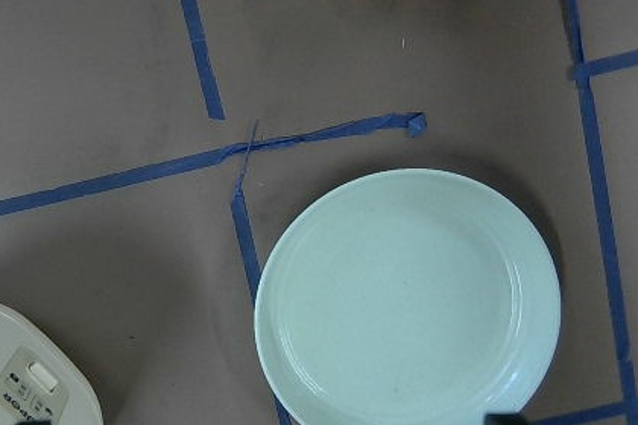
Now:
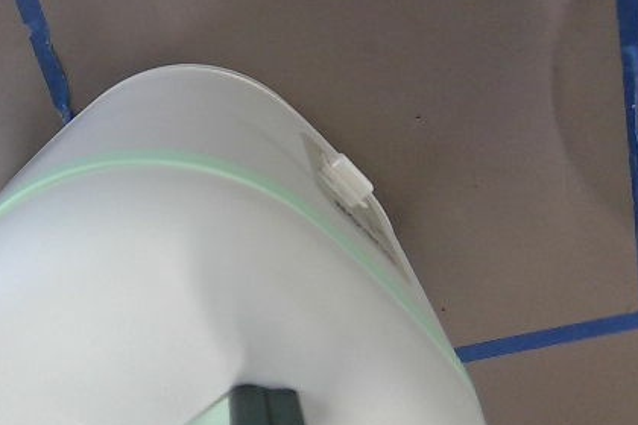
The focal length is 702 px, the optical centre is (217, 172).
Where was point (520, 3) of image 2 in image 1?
[187, 270]
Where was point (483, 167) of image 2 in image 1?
[175, 372]
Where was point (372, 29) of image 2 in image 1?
[98, 282]
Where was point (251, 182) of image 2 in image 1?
out of view
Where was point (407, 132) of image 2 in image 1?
[124, 347]
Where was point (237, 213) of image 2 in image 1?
out of view
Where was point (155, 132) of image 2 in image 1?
out of view
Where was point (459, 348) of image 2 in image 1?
out of view
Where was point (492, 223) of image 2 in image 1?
[184, 410]
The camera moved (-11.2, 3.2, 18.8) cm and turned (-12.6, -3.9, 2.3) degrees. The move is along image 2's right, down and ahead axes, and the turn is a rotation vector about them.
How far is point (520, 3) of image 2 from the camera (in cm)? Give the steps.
In image 1: (187, 270)
Lens distortion: small
Corrected for the turn = (187, 270) rotated by (12.6, 3.9, -2.3) degrees = (236, 115)
Shift in x = 236 − 520 = -284 px
Pixels from centre = 236 − 217 = 19 px
Depth = (focal length × move right − pixels from centre × move ahead) ÷ shift = (702 × (-11.2) − 19 × 18.8) ÷ (-284) = (-7862.4 − 357.2) ÷ (-284) = -8219.6 ÷ (-284) = 28.9 cm
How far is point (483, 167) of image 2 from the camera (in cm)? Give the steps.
In image 1: (175, 372)
Lens distortion: small
Corrected for the turn = (175, 372) rotated by (12.6, 3.9, -2.3) degrees = (228, 213)
Shift in x = 228 − 483 = -255 px
Pixels from centre = 228 − 217 = 11 px
Depth = (focal length × move right − pixels from centre × move ahead) ÷ shift = (702 × (-11.2) − 11 × 18.8) ÷ (-255) = (-7862.4 − 206.8) ÷ (-255) = -8069.2 ÷ (-255) = 31.6 cm
